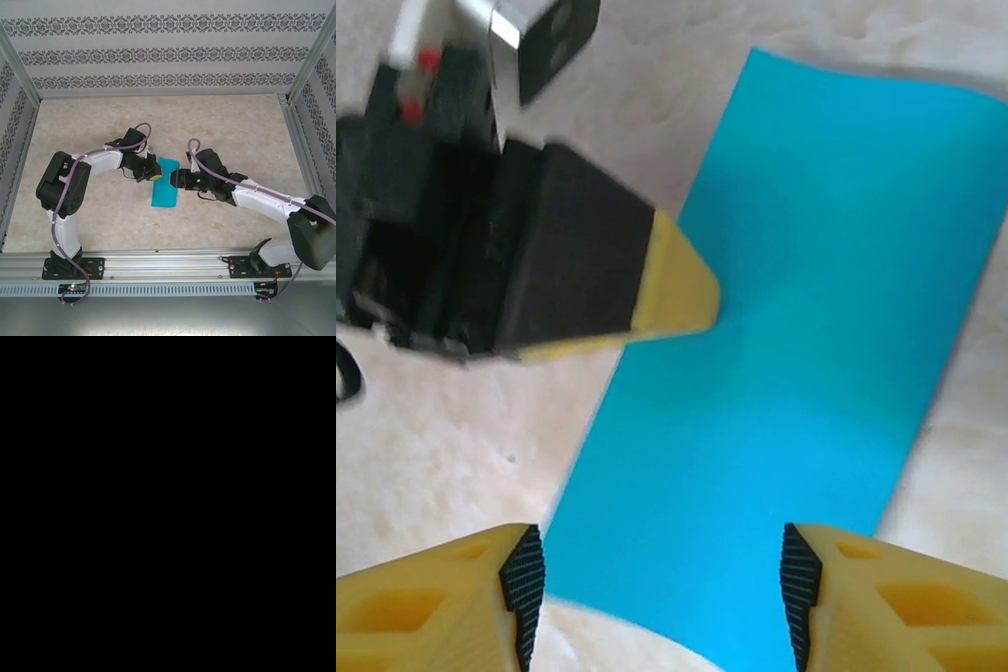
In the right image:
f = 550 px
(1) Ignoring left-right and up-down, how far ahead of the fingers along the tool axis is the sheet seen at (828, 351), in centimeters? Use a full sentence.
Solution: Projected onto the approach axis, the distance from the fingertips to the sheet seen at (828, 351) comes to 9.1 centimeters.
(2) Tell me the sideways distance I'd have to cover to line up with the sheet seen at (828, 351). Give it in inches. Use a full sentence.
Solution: The left/right gap between the gripper fingers and the sheet seen at (828, 351) measures 2.1 inches to the right.
